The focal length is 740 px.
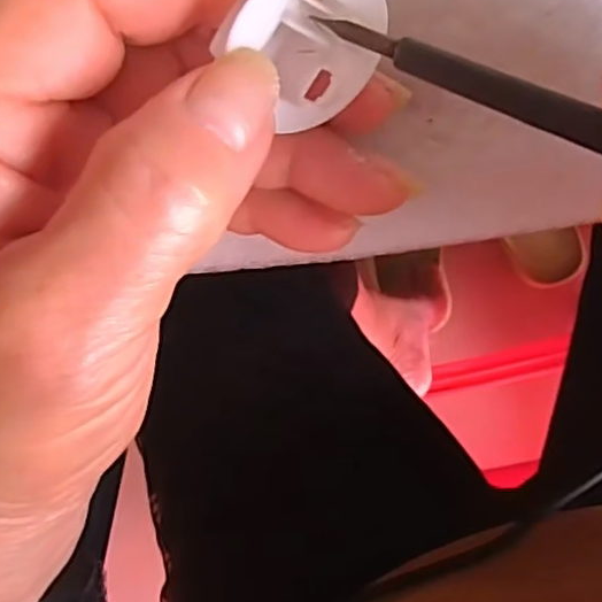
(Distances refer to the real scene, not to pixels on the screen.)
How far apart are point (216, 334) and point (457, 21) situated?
0.909 ft

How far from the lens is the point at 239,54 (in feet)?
0.401

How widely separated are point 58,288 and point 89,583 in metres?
0.107

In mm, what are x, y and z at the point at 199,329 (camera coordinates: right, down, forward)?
(-57, 15, 412)

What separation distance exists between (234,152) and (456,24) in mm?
72

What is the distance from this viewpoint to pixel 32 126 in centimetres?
12.1

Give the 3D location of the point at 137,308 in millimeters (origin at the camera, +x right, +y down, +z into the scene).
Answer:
(-26, 1, 115)

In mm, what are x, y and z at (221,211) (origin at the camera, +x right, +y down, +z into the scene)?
(-13, -14, 117)

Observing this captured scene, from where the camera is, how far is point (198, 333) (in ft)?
1.352

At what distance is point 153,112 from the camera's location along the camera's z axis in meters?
0.116

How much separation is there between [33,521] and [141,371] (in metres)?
0.045

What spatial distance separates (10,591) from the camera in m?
0.159

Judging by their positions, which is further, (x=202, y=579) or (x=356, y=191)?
(x=202, y=579)

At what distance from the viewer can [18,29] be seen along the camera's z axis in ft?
0.377

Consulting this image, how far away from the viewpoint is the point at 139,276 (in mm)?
112

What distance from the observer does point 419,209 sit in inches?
6.79

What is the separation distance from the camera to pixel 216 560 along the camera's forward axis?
0.398 m

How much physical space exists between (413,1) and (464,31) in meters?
0.013

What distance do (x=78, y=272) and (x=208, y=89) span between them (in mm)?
36

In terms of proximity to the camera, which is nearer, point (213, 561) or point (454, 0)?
point (454, 0)
